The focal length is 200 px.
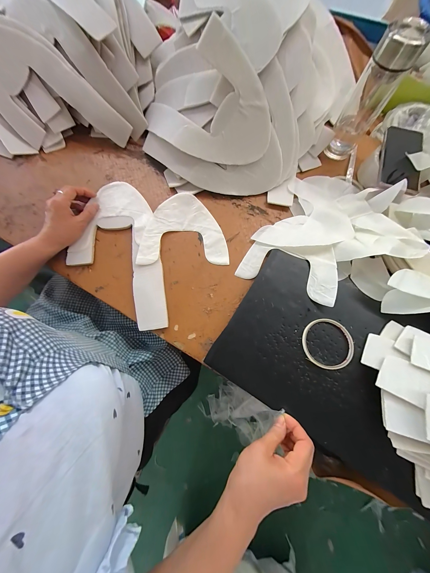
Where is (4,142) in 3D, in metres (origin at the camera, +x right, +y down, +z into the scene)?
(-0.494, -0.339, 0.458)

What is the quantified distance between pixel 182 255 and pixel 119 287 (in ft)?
0.466

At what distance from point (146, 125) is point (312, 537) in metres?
1.583

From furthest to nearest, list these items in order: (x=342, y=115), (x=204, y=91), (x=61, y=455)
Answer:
(x=342, y=115) > (x=204, y=91) > (x=61, y=455)

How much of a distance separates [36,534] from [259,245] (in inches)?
16.99

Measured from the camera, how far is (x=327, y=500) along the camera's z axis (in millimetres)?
853

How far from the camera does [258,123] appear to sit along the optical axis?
0.375 meters

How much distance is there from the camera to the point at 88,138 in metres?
0.488

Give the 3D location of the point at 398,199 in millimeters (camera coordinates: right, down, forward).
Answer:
(358, -169, 380)

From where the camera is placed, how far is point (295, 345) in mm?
343

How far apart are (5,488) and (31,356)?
11.2 cm

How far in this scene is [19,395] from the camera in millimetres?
173

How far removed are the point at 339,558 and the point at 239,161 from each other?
1.450 meters

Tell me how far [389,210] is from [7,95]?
847 mm

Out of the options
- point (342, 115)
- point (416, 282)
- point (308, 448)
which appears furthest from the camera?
point (342, 115)

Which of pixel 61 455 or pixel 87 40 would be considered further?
pixel 87 40

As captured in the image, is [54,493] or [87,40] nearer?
[54,493]

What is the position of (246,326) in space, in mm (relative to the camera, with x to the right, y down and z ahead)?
(56, 72, 351)

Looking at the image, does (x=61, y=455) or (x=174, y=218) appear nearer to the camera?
(x=61, y=455)

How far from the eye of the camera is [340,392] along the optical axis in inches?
12.74

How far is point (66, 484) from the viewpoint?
152 mm

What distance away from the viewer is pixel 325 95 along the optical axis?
407 mm

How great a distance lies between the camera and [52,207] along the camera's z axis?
14.46 inches
